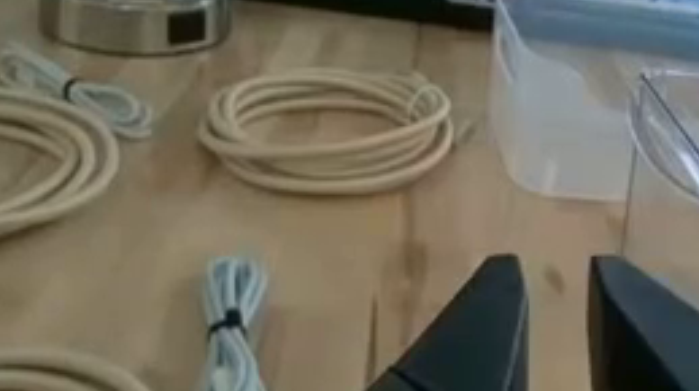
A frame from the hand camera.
- Quick one: depth of point (408, 136)?
- 49.3 centimetres
- I want the one farther from the camera, point (624, 306) or point (586, 103).
- point (586, 103)
- More than 100 centimetres between the camera and point (130, 41)?
- no
- What is the distance between the camera and point (362, 346)?
- 35.3 centimetres
- Does point (327, 163) or point (282, 249) sit farther from the camera?
- point (327, 163)
